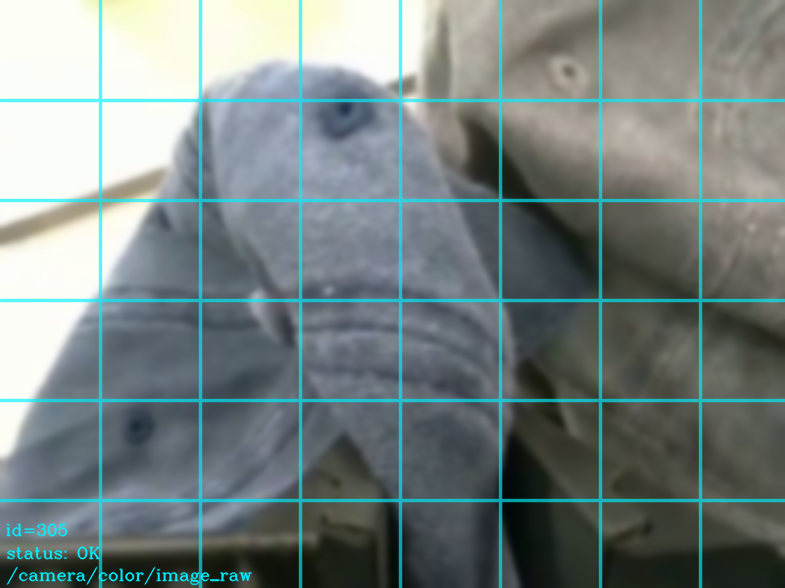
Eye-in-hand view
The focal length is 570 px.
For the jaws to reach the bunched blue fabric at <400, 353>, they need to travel 0.4 inches left, 0.9 inches up and 0.9 inches back.
